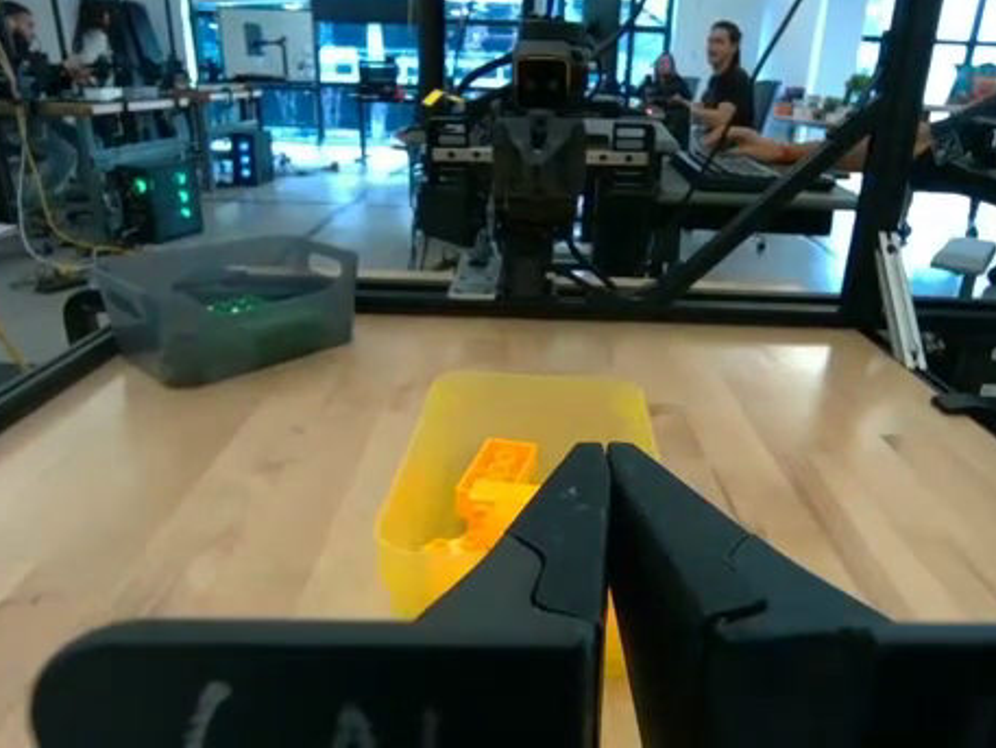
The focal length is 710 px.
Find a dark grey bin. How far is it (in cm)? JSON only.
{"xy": [216, 336], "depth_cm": 55.5}
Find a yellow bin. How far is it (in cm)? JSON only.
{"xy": [556, 413], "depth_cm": 44.0}
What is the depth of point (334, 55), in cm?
448.0
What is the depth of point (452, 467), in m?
0.441
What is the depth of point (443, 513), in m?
0.405
